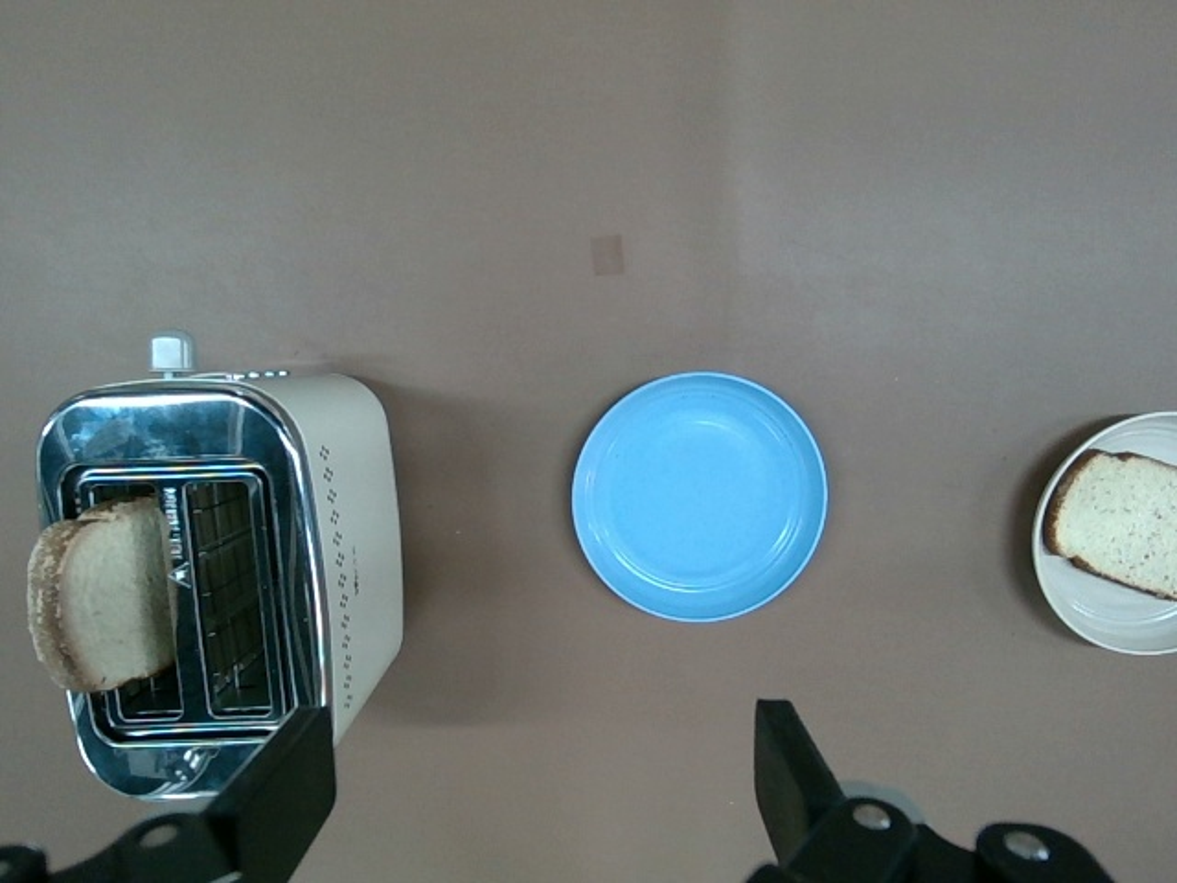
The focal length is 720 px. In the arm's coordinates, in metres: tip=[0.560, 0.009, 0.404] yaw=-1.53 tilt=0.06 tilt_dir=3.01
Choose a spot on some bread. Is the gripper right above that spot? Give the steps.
Bread: pixel (100, 589)
Where the gripper would land: (587, 453)
Gap right in the image ≈ -0.257 m
Gap up in the image ≈ -0.041 m
Image right, in the arm's axes = (cos(yaw), sin(yaw)) = (cos(-1.53), sin(-1.53)) = (0.041, -0.999)
Image up, in the arm's axes = (-sin(yaw), cos(yaw)) = (0.999, 0.041)
Move = gap right · image right + gap up · image up = -0.257 · (0.041, -0.999) + (-0.041) · (0.999, 0.041) = (-0.051, 0.255) m
Goal = tip + move = (0.560, 0.009) + (-0.051, 0.255) = (0.509, 0.264) m
Distance to move = √((-0.051)² + 0.255²) = 0.260 m
Lined up (within 0.02 m)? 0.260 ≥ 0.02, so no
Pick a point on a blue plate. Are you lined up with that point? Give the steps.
Blue plate: pixel (701, 495)
Where the gripper would land: (587, 453)
Gap right in the image ≈ 0.091 m
Gap up in the image ≈ -0.038 m
Image right, in the arm's axes = (cos(yaw), sin(yaw)) = (cos(-1.53), sin(-1.53)) = (0.041, -0.999)
Image up, in the arm's axes = (-sin(yaw), cos(yaw)) = (0.999, 0.041)
Move = gap right · image right + gap up · image up = 0.091 · (0.041, -0.999) + (-0.038) · (0.999, 0.041) = (-0.034, -0.092) m
Goal = tip + move = (0.560, 0.009) + (-0.034, -0.092) = (0.526, -0.083) m
Distance to move = √((-0.034)² + (-0.092)²) = 0.098 m
Lined up (within 0.02 m)? 0.098 ≥ 0.02, so no
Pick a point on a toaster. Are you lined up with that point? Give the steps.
Toaster: pixel (263, 464)
Where the gripper would land: (587, 453)
Gap right in the image ≈ -0.175 m
Gap up in the image ≈ 0.022 m
Image right, in the arm's axes = (cos(yaw), sin(yaw)) = (cos(-1.53), sin(-1.53)) = (0.041, -0.999)
Image up, in the arm's axes = (-sin(yaw), cos(yaw)) = (0.999, 0.041)
Move = gap right · image right + gap up · image up = -0.175 · (0.041, -0.999) + 0.022 · (0.999, 0.041) = (0.015, 0.176) m
Goal = tip + move = (0.560, 0.009) + (0.015, 0.176) = (0.575, 0.185) m
Distance to move = √(0.015² + 0.176²) = 0.177 m
Lined up (within 0.02 m)? 0.177 ≥ 0.02, so no
